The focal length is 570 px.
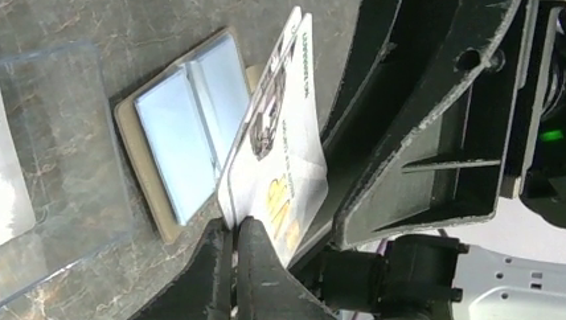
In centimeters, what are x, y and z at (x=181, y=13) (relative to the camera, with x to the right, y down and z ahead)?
(-7.4, -10.6, 41.0)

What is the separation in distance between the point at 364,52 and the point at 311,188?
0.07m

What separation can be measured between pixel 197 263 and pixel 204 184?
31.0cm

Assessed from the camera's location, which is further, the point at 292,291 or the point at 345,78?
the point at 345,78

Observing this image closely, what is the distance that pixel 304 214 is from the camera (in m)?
0.19

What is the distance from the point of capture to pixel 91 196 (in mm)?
337

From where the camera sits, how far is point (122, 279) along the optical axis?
360 mm

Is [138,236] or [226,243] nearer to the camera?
[226,243]

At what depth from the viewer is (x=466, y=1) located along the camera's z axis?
8.48 inches

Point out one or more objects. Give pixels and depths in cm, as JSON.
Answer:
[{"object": "whitish credit card", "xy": [275, 144], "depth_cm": 15.1}, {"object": "card holder", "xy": [188, 123], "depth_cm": 40.0}]

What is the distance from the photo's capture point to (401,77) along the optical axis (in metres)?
0.23

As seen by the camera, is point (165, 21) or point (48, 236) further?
point (165, 21)

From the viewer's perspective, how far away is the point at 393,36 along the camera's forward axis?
0.23m

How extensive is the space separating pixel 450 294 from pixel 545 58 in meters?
0.33

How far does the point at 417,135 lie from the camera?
0.665ft

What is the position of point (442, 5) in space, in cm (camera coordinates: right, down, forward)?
(6.1, -6.0, 22.6)

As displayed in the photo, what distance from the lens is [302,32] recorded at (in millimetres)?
150

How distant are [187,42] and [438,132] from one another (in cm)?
24.8
